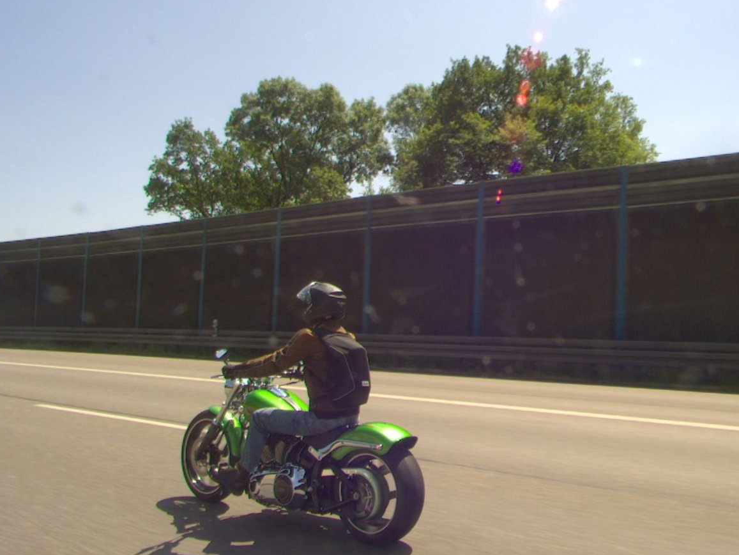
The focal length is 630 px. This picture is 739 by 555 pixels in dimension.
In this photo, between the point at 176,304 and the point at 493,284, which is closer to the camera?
the point at 493,284

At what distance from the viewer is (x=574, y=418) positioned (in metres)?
8.60

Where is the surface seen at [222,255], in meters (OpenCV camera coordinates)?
(-5.28, -0.75, 24.25)

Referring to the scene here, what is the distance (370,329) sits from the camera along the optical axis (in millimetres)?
4137

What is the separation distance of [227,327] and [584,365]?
13600 millimetres

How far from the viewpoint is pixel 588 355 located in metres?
13.4

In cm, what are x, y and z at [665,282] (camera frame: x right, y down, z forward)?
(687, 9, 1371)

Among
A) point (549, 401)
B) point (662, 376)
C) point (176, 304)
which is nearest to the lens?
point (549, 401)

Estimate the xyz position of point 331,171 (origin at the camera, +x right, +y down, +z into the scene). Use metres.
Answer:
(-2.86, -8.25, 52.50)

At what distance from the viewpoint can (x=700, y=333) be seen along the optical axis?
13.1 meters

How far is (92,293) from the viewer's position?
97.1 ft

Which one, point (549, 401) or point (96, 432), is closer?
point (96, 432)

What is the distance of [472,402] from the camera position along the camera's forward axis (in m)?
10.3

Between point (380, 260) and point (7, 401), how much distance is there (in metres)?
10.4

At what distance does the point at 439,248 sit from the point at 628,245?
5.48 m

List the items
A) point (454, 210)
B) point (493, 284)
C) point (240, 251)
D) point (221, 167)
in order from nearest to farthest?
point (493, 284)
point (454, 210)
point (240, 251)
point (221, 167)

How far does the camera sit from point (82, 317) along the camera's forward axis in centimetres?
3001

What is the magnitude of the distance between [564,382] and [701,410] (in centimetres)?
433

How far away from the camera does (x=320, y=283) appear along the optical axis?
2089 cm

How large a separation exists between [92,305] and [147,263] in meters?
4.14

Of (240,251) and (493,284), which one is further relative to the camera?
(240,251)

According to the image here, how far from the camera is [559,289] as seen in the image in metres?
15.4

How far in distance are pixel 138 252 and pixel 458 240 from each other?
1562 cm
